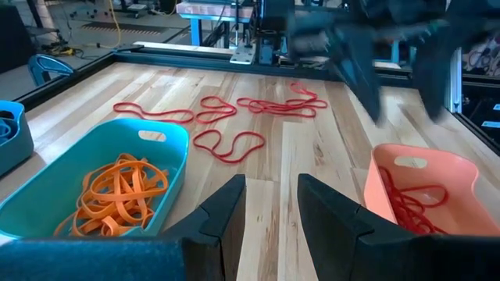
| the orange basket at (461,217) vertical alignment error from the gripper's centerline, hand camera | 0.10 m down |
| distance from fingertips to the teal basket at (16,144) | 0.33 m |
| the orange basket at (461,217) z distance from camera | 0.25 m |
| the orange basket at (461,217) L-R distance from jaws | 0.20 m right |
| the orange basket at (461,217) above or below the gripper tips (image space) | below |
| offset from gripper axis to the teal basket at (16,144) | 0.28 m left, 0.04 m down |
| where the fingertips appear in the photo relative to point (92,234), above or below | above |
